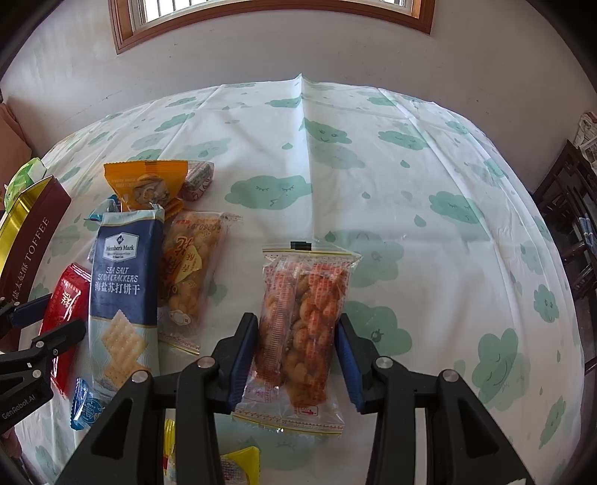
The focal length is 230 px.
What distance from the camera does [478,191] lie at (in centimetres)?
19.9

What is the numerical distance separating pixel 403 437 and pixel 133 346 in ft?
0.42

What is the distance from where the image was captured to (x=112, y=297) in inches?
3.95

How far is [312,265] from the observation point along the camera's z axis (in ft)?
0.38

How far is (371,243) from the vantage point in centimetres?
15.8

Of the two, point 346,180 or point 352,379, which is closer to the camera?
point 352,379

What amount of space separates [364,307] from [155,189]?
0.17 meters

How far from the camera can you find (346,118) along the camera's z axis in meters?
0.27

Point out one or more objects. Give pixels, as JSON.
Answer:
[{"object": "clear twisted-dough snack bag", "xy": [302, 321]}]

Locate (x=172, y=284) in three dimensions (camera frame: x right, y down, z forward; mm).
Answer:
(-70, 15, 119)

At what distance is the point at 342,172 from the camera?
0.20 metres

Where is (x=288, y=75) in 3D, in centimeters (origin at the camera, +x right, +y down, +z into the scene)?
(-2.2, -84.4, 81.3)

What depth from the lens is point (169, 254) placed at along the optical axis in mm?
130

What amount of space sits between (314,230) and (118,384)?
165 mm

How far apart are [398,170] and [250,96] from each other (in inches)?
11.08

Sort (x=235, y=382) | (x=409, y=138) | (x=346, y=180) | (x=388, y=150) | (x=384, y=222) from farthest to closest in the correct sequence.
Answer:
(x=409, y=138)
(x=388, y=150)
(x=346, y=180)
(x=384, y=222)
(x=235, y=382)

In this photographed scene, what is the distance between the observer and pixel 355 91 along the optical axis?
0.34 metres

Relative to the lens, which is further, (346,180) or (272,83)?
(272,83)
